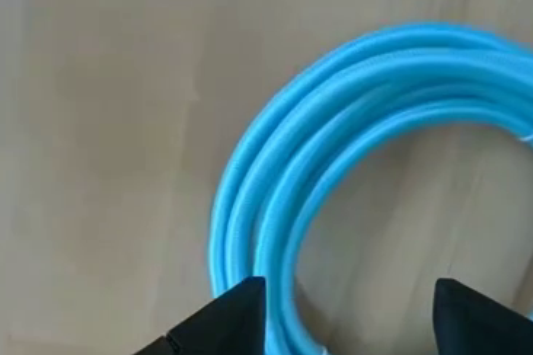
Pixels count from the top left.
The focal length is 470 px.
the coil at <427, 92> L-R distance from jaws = Right: 2.2 cm.
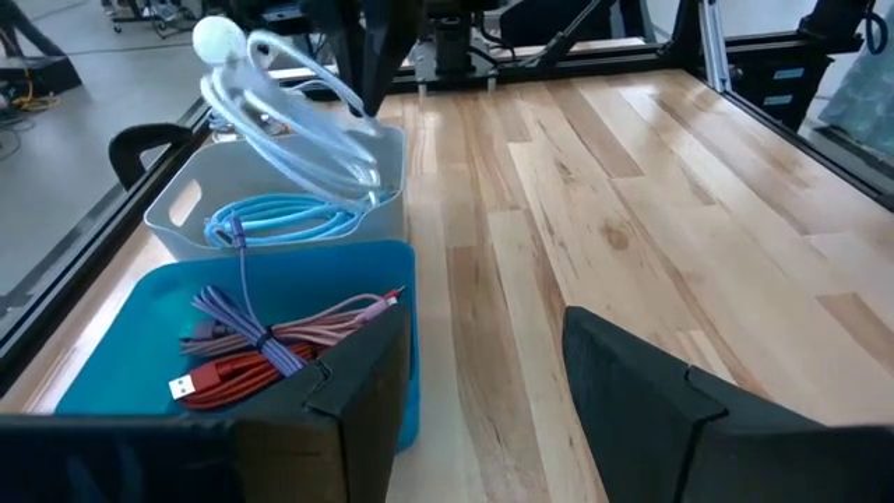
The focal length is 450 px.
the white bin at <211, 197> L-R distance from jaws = Left: 24.3 cm.
